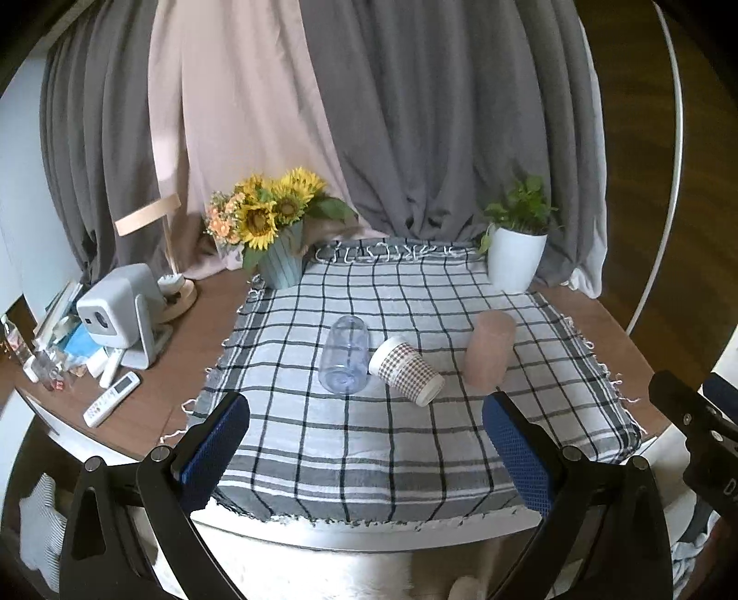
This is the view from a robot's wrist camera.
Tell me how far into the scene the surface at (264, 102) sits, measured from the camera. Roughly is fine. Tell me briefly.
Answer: I'd estimate 0.51 metres.
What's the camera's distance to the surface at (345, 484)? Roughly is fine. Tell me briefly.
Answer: Roughly 0.30 metres.
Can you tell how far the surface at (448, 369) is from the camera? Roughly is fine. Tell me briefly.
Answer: The surface at (448, 369) sits about 0.44 metres away.
